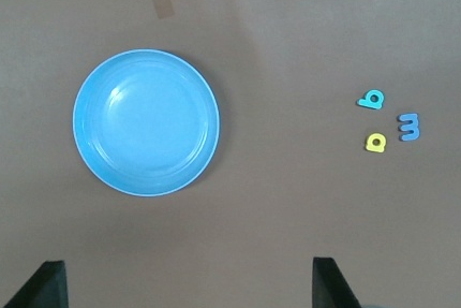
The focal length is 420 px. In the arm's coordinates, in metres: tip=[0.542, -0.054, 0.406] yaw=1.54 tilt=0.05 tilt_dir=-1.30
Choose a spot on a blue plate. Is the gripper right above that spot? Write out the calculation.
Blue plate: pixel (146, 122)
Going straight down, the gripper lands at: (224, 124)
Error right in the image ~ -0.107 m
Error up in the image ~ 0.004 m
Image right, in the arm's axes = (cos(yaw), sin(yaw)) = (cos(1.54), sin(1.54)) = (0.031, 1.000)
Image up, in the arm's axes = (-sin(yaw), cos(yaw)) = (-1.000, 0.031)
Move = error right * image right + error up * image up = -0.107 * (0.031, 1.000) + 0.004 * (-1.000, 0.031) = (-0.007, -0.107) m
Target = tip + move = (0.542, -0.054) + (-0.007, -0.107) = (0.535, -0.161) m
Distance to move = sqrt((-0.007)**2 + (-0.107)**2) = 0.107 m
Lined up (within 0.02 m)? 0.107 >= 0.02, so no
